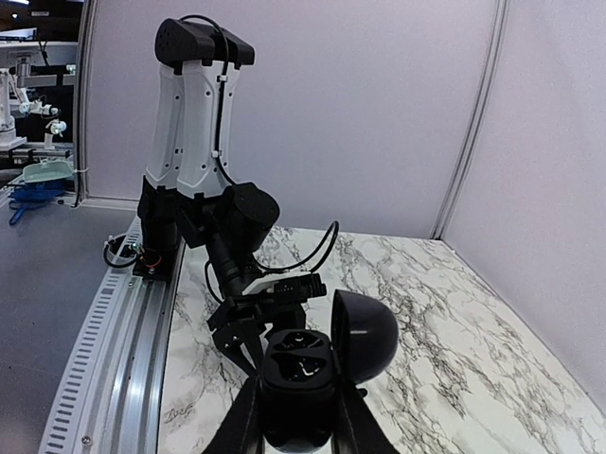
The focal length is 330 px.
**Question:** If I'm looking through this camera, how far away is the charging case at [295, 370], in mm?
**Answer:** 83mm

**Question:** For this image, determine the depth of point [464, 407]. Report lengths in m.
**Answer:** 0.369m

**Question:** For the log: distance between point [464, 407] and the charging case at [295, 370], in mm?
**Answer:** 432mm

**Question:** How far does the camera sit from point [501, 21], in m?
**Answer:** 0.698m

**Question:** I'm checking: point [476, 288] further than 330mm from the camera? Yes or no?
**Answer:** Yes

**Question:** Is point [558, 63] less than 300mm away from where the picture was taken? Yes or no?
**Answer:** No

